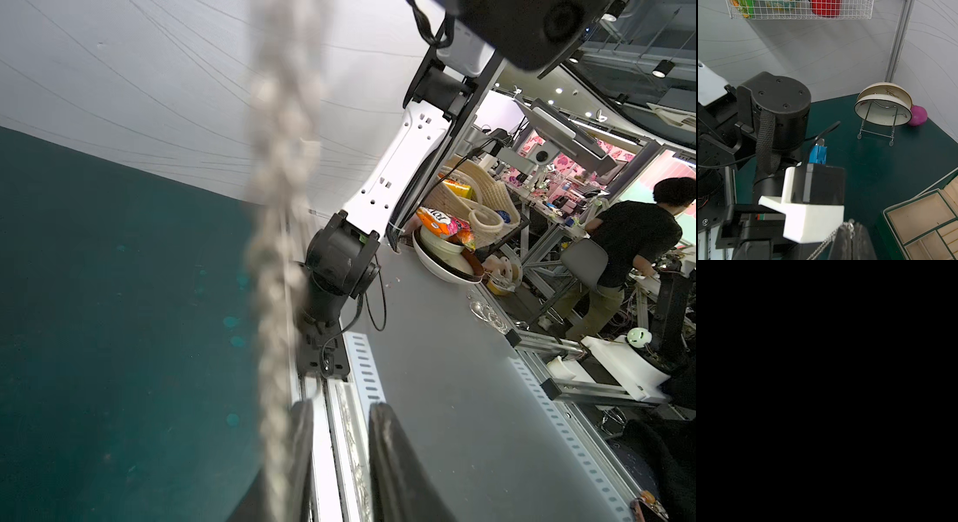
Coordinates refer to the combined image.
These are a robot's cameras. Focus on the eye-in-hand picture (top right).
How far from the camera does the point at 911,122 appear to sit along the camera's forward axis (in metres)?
0.671

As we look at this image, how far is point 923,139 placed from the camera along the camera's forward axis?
0.664 metres

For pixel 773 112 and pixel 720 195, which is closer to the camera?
pixel 773 112

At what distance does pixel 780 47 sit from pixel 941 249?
688 mm

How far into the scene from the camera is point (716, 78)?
245 mm

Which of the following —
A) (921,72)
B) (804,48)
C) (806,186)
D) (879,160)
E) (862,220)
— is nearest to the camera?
(806,186)

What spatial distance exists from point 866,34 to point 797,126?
673 mm

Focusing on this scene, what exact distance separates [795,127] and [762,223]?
0.284 feet

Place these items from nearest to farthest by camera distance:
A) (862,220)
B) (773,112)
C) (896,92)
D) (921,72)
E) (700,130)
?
(773,112) < (700,130) < (862,220) < (896,92) < (921,72)

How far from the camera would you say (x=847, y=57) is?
2.489ft

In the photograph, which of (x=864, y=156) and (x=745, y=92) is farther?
(x=864, y=156)

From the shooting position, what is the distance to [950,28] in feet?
1.976

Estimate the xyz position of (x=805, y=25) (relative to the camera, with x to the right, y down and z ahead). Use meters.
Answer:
(-0.071, -0.327, 0.635)

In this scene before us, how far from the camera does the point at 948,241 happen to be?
355mm

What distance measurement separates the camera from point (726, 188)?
48.4cm

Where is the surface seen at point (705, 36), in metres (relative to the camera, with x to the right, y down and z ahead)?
(-0.339, -0.243, 0.562)

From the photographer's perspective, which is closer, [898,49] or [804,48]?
[804,48]

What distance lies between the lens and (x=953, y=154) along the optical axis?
615 millimetres

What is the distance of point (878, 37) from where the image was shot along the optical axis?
2.500ft

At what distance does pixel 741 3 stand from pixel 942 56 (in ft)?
2.149

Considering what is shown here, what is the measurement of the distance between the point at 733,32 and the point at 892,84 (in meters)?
0.487

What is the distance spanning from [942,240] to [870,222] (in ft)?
0.510

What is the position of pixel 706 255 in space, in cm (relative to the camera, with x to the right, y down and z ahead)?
(-23.2, 22.7, 38.3)
